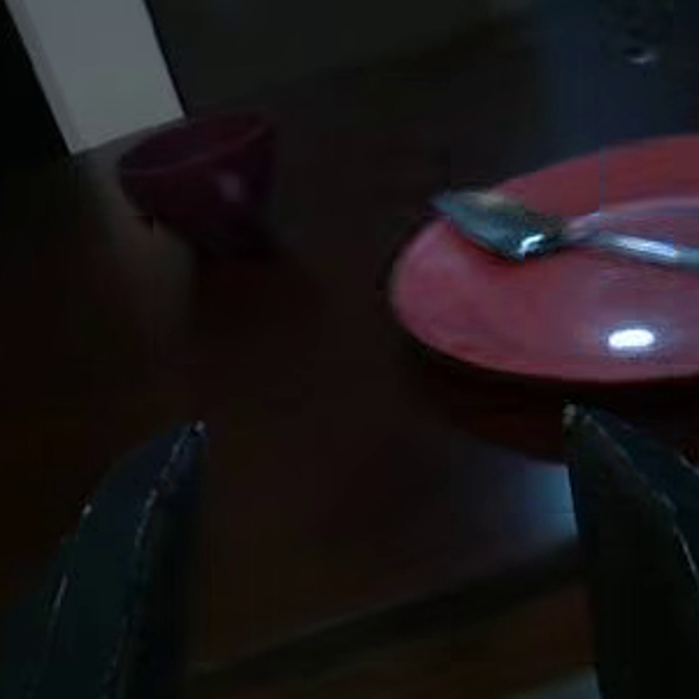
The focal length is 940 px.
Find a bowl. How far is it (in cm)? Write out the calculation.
Position in the image: (196, 175)
Edge pixels: (121, 182), (270, 182)
Size in pixels = 270 - 121 = 149 px
Real size ≈ 9.0 cm
Distance from the camera = focal length × real size / size in pixels = 940 × 9.0 / 149 = 56.8 cm
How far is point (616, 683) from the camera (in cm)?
8.9
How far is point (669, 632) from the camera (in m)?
0.079
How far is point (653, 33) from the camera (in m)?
0.742
